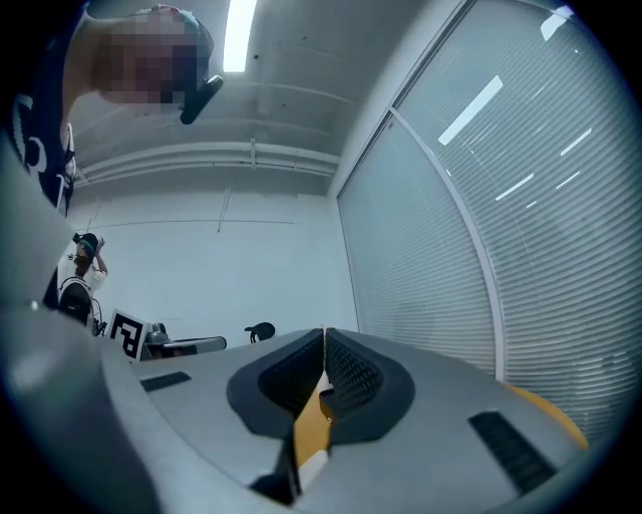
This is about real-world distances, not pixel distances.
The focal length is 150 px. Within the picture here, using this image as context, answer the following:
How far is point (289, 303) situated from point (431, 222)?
1.37 m

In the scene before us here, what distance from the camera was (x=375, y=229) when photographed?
1.16 meters

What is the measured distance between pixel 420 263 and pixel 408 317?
338 mm

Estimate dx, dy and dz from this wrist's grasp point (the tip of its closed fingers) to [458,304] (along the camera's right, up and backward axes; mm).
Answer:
(623, -170, -424)

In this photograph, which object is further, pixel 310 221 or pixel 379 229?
pixel 310 221

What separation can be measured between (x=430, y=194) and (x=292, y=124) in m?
2.12

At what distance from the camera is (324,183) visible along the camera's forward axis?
2.26m

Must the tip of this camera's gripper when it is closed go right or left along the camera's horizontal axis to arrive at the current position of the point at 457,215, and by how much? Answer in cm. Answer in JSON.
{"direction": "right", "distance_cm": 62.6}

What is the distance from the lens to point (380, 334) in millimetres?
1041

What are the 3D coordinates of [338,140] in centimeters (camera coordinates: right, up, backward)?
(21.8, 156.7, -176.6)

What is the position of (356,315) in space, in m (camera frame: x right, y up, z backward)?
(0.327, -0.580, -1.380)

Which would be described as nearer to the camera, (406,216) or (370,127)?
(406,216)

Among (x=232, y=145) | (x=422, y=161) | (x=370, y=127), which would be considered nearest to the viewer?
(x=422, y=161)

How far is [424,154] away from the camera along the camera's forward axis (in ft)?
2.21

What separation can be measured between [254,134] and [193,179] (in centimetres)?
115.5

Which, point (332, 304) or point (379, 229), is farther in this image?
point (332, 304)

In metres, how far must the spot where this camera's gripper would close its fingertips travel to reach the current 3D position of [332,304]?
1.52

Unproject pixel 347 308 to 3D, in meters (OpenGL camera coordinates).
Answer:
(0.253, -0.538, -1.471)

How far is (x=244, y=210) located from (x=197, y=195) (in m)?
0.78

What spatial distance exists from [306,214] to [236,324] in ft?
4.99

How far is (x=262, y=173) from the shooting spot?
2.08 meters

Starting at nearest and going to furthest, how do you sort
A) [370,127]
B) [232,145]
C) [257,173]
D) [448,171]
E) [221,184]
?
[448,171] < [370,127] < [232,145] < [221,184] < [257,173]

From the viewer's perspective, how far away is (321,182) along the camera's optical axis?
90.93 inches

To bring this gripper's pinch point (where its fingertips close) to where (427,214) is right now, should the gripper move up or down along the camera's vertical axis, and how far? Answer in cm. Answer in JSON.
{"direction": "up", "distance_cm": 27.4}

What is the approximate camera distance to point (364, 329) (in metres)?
1.26

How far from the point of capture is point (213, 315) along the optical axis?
4.024 feet

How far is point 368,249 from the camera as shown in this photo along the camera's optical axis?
1246mm
